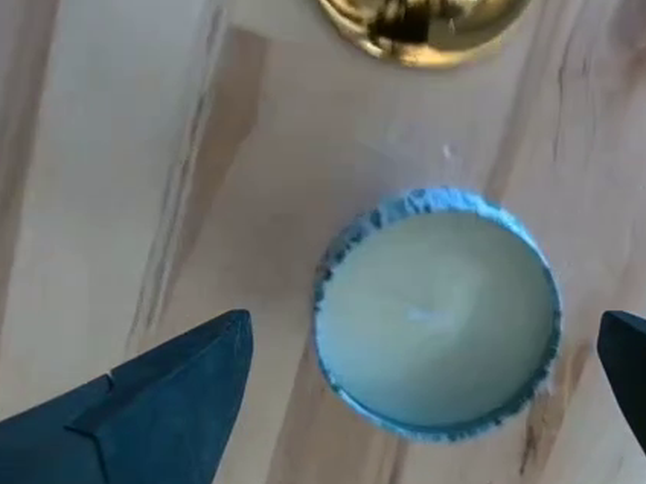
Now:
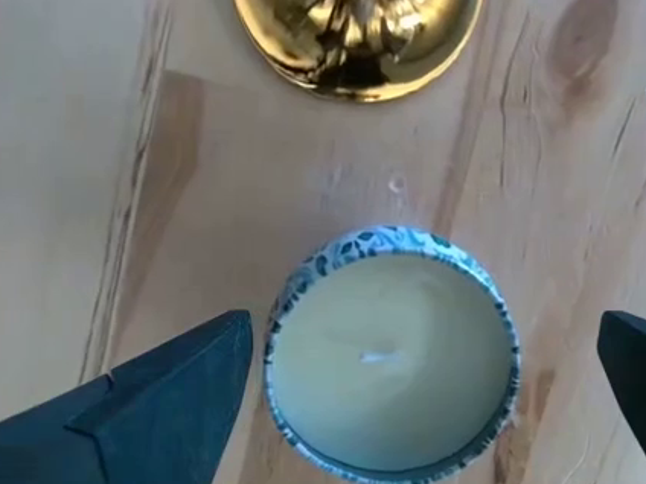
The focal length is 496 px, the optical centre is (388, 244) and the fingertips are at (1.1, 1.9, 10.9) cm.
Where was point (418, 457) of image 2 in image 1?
[455, 413]
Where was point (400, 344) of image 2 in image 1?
[446, 303]
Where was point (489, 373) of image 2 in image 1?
[531, 336]
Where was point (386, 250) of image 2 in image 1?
[440, 207]
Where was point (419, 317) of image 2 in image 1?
[466, 276]
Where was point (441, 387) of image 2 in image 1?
[483, 347]
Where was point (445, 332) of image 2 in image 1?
[491, 293]
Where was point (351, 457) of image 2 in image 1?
[390, 409]
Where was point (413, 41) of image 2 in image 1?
[473, 14]
